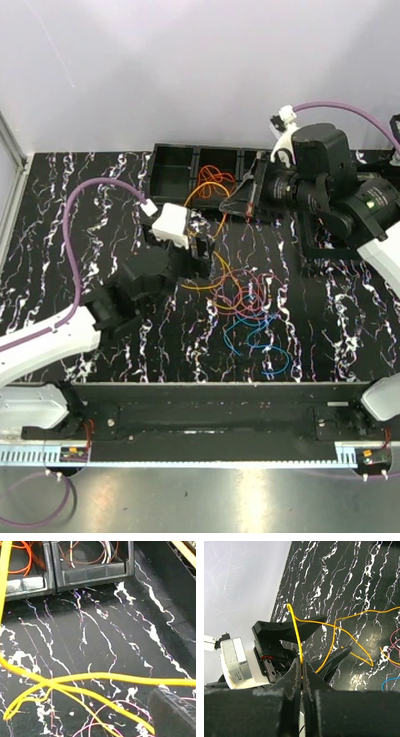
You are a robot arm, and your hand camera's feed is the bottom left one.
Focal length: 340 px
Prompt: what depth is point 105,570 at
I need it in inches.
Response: Around 19.0in

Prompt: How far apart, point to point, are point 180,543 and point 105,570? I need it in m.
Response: Around 0.142m

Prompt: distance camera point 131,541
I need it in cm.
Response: Around 48.5cm

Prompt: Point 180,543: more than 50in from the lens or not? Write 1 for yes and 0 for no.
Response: 0

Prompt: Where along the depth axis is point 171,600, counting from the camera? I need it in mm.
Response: Around 524mm

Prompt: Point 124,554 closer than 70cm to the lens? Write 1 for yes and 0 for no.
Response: 1

